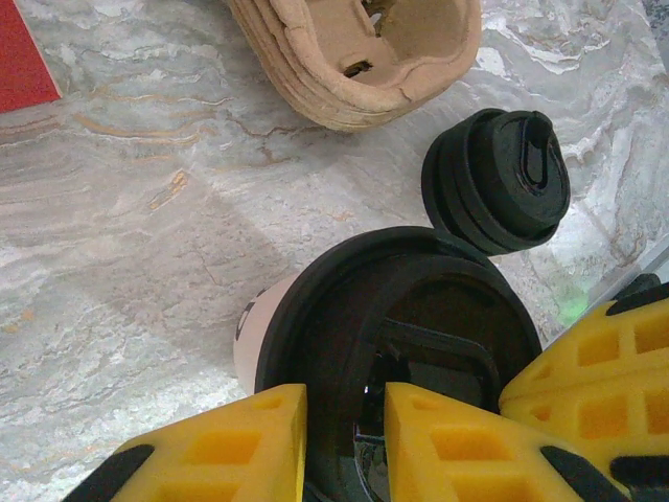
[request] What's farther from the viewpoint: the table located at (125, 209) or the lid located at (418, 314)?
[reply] the table
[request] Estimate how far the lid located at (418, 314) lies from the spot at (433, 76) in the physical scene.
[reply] 4.6 inches
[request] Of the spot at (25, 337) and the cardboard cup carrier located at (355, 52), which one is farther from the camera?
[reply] the cardboard cup carrier located at (355, 52)
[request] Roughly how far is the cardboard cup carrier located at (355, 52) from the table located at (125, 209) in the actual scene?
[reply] 5.4 inches
